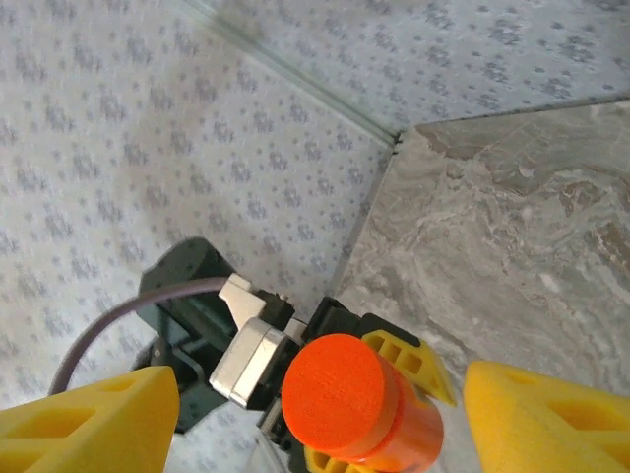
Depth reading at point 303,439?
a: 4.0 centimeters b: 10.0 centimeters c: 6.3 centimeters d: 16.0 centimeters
d
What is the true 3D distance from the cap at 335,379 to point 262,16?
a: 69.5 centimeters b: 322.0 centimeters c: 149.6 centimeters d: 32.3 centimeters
a
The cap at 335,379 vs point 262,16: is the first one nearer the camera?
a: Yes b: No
a
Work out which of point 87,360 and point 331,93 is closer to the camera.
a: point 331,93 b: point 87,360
b
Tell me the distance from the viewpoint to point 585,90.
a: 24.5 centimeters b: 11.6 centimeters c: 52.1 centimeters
c
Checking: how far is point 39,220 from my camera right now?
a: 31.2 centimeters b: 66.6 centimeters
b
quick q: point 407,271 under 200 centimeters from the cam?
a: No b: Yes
b
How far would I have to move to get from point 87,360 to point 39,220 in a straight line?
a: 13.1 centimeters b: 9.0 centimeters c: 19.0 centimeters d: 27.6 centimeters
d
